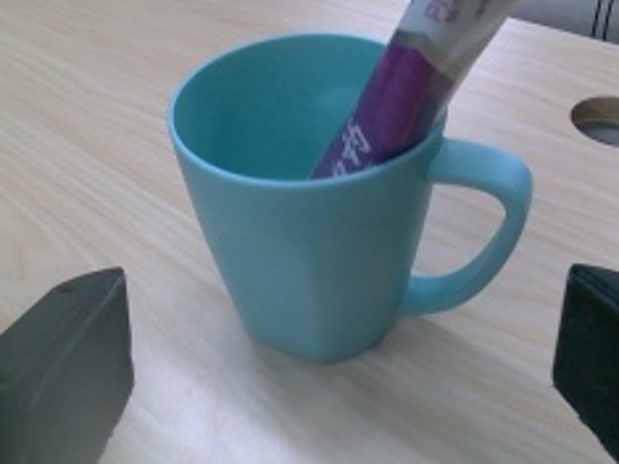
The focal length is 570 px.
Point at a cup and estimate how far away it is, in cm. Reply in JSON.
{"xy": [312, 241], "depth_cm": 17.0}
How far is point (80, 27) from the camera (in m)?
0.464
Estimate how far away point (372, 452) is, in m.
0.205
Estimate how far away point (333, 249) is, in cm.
17.4
